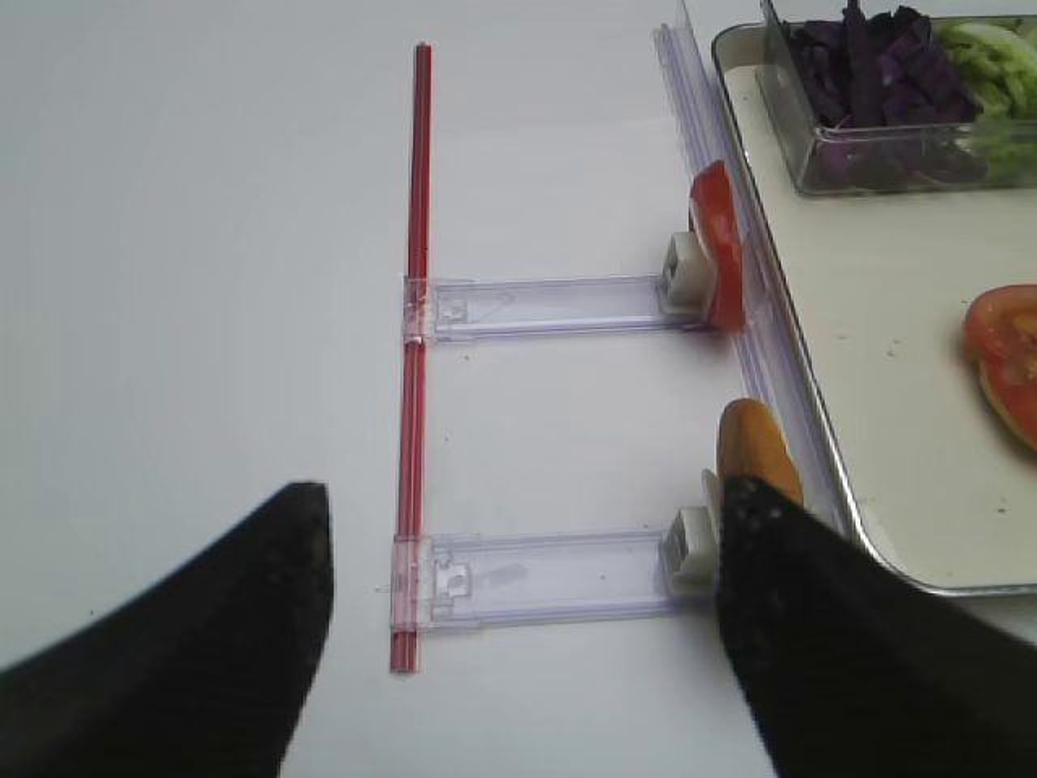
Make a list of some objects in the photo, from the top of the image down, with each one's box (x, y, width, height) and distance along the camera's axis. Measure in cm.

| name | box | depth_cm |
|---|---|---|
| clear plastic container | [758, 0, 279, 196] | 43.7 |
| purple cabbage | [784, 0, 201, 188] | 46.6 |
| green lettuce | [938, 19, 99, 164] | 47.5 |
| white tray | [715, 28, 322, 567] | 41.7 |
| red rod | [390, 44, 43, 630] | 31.9 |
| tomato slice | [690, 160, 55, 172] | 36.6 |
| white plastic block | [663, 232, 53, 81] | 38.2 |
| clear plastic rail | [403, 276, 300, 68] | 41.3 |
| white plastic block | [663, 507, 56, 89] | 29.7 |
| clear plastic rail | [392, 530, 301, 102] | 33.3 |

